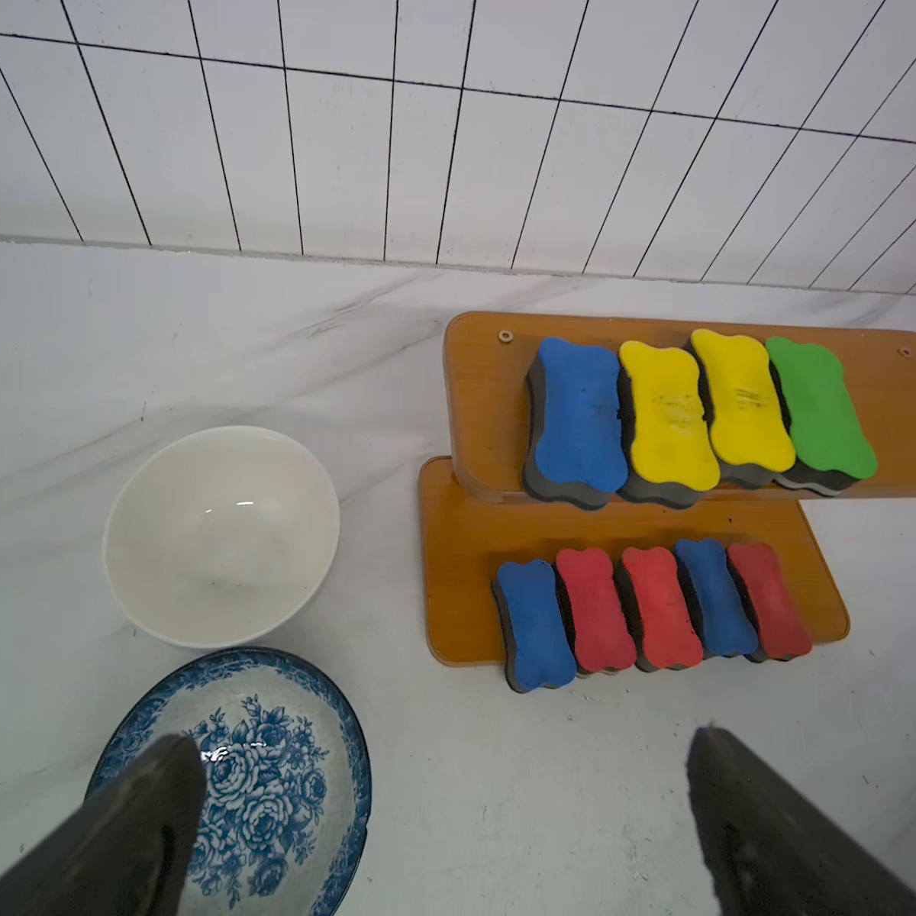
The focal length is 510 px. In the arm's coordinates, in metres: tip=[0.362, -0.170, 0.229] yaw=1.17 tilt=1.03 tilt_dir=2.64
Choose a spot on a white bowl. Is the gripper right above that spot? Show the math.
White bowl: pixel (219, 531)
Spot straight below the gripper: (369, 778)
Gap right in the picture ≈ -0.097 m
Gap up in the picture ≈ 0.125 m
Picture right, in the arm's axes = (cos(yaw), sin(yaw)) = (cos(1.17), sin(1.17)) = (0.390, 0.921)
Picture up, in the arm's axes = (-sin(yaw), cos(yaw)) = (-0.921, 0.390)
Move = gap right · picture right + gap up · picture up = -0.097 · (0.390, 0.921) + 0.125 · (-0.921, 0.390) = (-0.153, -0.041) m
Goal = tip + move = (0.362, -0.170) + (-0.153, -0.041) = (0.209, -0.211) m
Length of the move = √((-0.153)² + (-0.041)²) = 0.158 m
Lined up (within 0.02 m)? 0.158 ≥ 0.02, so no
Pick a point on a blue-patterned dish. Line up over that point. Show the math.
Blue-patterned dish: pixel (273, 793)
Spot straight below the gripper: (369, 778)
Gap right in the picture ≈ -0.046 m
Gap up in the picture ≈ -0.005 m
Picture right, in the arm's axes = (cos(yaw), sin(yaw)) = (cos(1.17), sin(1.17)) = (0.390, 0.921)
Picture up, in the arm's axes = (-sin(yaw), cos(yaw)) = (-0.921, 0.390)
Move = gap right · picture right + gap up · picture up = -0.046 · (0.390, 0.921) + (-0.005) · (-0.921, 0.390) = (-0.013, -0.044) m
Goal = tip + move = (0.362, -0.170) + (-0.013, -0.044) = (0.349, -0.214) m
Length of the move = √((-0.013)² + (-0.044)²) = 0.046 m
Already lined up (within 0.02 m)? 0.046 ≥ 0.02, so no
